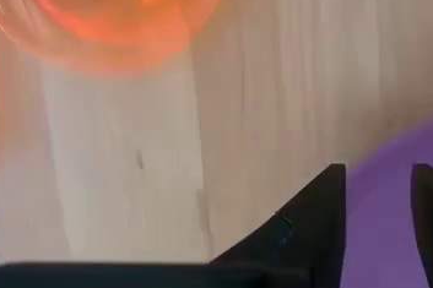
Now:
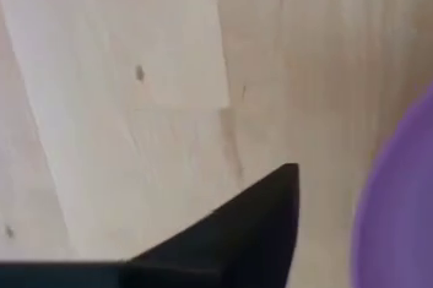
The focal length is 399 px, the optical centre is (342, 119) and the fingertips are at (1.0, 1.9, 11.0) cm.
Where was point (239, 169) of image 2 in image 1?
[210, 238]
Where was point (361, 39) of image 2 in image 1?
[301, 139]
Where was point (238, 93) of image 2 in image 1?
[211, 178]
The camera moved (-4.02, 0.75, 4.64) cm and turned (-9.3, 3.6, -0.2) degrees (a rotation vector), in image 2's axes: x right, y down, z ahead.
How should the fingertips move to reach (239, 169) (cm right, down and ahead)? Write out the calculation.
Same point in image 1: (210, 238)
Lens distortion: small
Without the rotation = (210, 238) rotated by (9.3, -3.6, 0.2) degrees = (186, 172)
Shift in x = 186 − 239 = -53 px
Pixels from centre = 186 − 342 = -156 px
Depth = (focal length × move right − pixels from centre × move ahead) / shift = (399 × (-4.02) − (-156) × 4.64) / (-53) = (-1603.98 − (-723.84)) / (-53) = -880.14 / (-53) = 16.6 cm
Right of the camera = (x − centre x) × depth / focal length = (239 − 342) × 16.6 / 399 = -4.3 cm
Down from the camera = (y − centre y) × depth / focal length = (169 − 119) × 16.6 / 399 = 2.1 cm
From the fingertips = (right, down, depth) − fingertips = (-4.3, 2.1, 16.6) − (1.0, 1.9, 11.0) = (-5.3, 0.2, 5.6) cm
Between the fingers? no
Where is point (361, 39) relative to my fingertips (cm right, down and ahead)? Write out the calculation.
Same point in image 1: (301, 139)
Lens distortion: small
Without the rotation = (301, 139) rotated by (9.3, -3.6, 0.2) degrees = (275, 74)
Shift in x = 275 − 361 = -86 px
Pixels from centre = 275 − 342 = -67 px
Depth = (focal length × move right − pixels from centre × move ahead) / shift = (399 × (-4.02) − (-67) × 4.64) / (-86) = (-1603.98 − (-310.88)) / (-86) = -1293.1 / (-86) = 15.0 cm
Right of the camera = (x − centre x) × depth / focal length = (361 − 342) × 15.0 / 399 = 0.7 cm
Down from the camera = (y − centre y) × depth / focal length = (39 − 119) × 15.0 / 399 = -3.0 cm
From the fingertips = (right, down, depth) − fingertips = (0.7, -3.0, 15.0) − (1.0, 1.9, 11.0) = (-0.3, -4.9, 4.0) cm
Between the fingers? no
